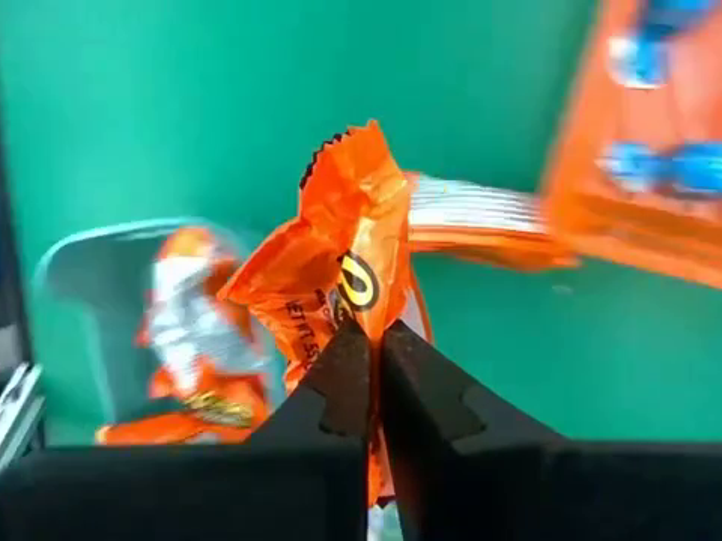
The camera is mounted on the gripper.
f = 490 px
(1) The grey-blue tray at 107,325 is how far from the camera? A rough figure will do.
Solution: 9 in.
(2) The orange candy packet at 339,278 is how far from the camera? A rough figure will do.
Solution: 4 in.
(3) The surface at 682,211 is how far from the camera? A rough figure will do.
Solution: 7 in.
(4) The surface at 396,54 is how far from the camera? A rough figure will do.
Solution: 8 in.
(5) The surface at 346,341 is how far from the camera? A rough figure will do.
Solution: 4 in.
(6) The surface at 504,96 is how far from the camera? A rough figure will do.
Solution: 8 in.
